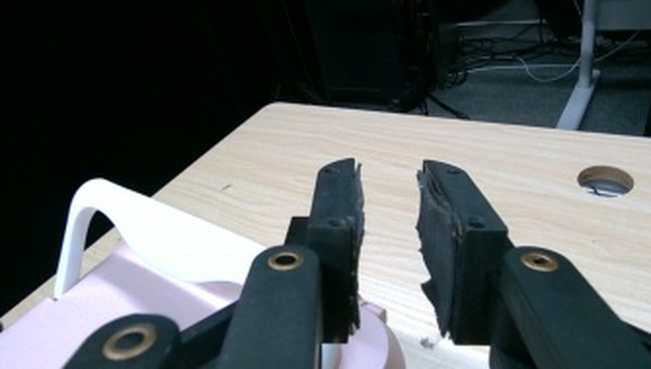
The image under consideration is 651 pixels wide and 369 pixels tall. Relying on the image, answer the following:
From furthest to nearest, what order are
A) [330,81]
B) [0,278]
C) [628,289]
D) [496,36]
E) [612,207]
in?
[496,36]
[330,81]
[0,278]
[612,207]
[628,289]

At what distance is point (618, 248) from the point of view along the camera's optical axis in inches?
13.62

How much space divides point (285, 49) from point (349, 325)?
1565 millimetres

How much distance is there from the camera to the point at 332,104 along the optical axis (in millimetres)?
1928

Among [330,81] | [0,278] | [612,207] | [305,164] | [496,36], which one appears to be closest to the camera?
[612,207]

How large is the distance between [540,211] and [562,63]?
5.505 ft

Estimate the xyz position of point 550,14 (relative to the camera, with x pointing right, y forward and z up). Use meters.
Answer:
(1.001, 1.787, 0.754)

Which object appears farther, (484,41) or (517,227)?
(484,41)

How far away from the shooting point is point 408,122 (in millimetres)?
593

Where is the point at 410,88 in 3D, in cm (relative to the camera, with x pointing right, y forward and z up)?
(36.9, 180.5, 41.5)

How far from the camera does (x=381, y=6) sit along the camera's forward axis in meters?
1.589

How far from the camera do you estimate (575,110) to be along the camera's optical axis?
56.59 inches

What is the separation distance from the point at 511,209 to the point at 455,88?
1545mm

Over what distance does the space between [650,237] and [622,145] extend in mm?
131

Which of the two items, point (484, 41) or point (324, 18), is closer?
point (324, 18)

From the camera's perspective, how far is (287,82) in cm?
162.0

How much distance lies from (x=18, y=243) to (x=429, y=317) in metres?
0.994

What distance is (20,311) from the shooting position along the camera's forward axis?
1.648 feet

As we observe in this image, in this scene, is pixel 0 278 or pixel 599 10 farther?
pixel 599 10

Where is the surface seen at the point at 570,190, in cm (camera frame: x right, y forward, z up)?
(24.6, 41.0, -0.6)

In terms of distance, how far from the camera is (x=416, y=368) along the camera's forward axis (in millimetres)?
322

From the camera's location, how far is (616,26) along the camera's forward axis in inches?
52.60

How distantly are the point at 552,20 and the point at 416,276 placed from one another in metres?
1.877
